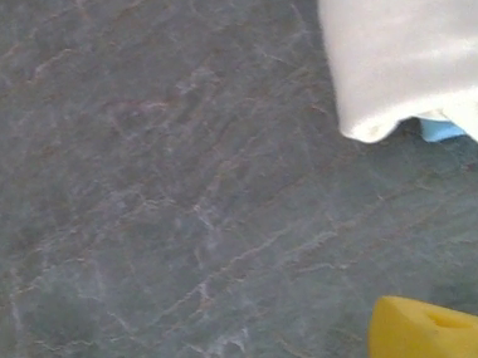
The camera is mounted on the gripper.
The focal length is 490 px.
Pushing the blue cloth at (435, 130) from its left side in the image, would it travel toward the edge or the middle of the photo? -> the edge
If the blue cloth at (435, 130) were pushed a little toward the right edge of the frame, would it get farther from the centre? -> yes
